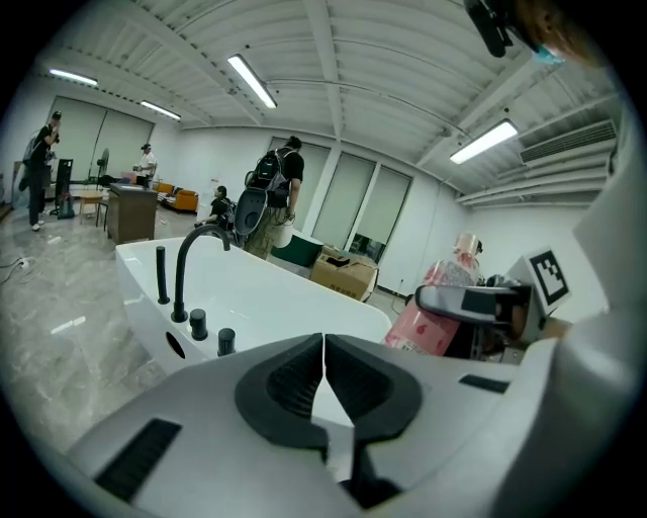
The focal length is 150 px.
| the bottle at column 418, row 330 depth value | 0.12 m |
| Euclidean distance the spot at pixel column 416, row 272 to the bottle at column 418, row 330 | 3.67 m |
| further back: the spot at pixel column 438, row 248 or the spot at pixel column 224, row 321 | the spot at pixel column 438, row 248 |
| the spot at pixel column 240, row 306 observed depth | 1.06 m |
